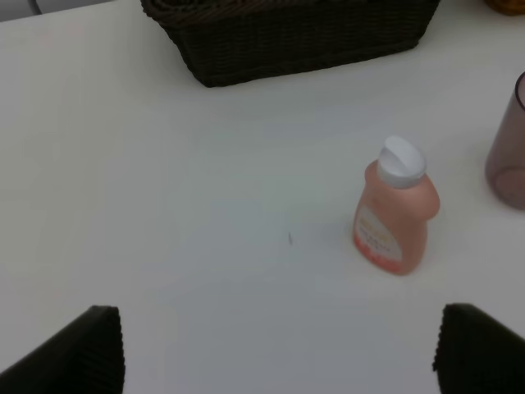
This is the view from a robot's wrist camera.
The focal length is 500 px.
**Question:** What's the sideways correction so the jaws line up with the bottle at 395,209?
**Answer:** right 3 in

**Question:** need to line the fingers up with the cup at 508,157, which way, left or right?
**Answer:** right

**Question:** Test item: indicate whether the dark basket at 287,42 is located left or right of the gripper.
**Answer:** right

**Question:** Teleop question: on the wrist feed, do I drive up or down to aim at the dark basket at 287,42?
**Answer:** up

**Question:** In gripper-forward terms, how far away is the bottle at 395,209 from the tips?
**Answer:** 7 in

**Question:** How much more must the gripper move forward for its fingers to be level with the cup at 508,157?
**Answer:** 10 in

